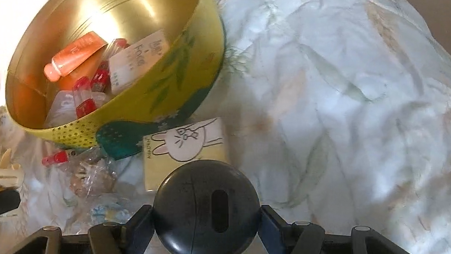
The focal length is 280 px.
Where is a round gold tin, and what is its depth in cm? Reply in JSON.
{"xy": [208, 33], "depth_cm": 24.0}
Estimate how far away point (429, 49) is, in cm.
22.7
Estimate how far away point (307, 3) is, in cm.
28.1
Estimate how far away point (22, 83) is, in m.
0.301
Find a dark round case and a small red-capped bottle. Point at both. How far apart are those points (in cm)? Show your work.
Dark round case: at (206, 211), depth ≈ 12.3 cm
Small red-capped bottle: at (57, 157), depth ≈ 24.4 cm
Difference across the image ≈ 14.9 cm
Depth difference = 24.4 − 12.3 = 12.1 cm
Straight-line distance = √(difference across the image² + depth difference²) = √(14.9² + 12.1²) = 19.2 cm
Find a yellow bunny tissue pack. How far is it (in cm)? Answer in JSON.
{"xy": [186, 148], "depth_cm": 23.0}
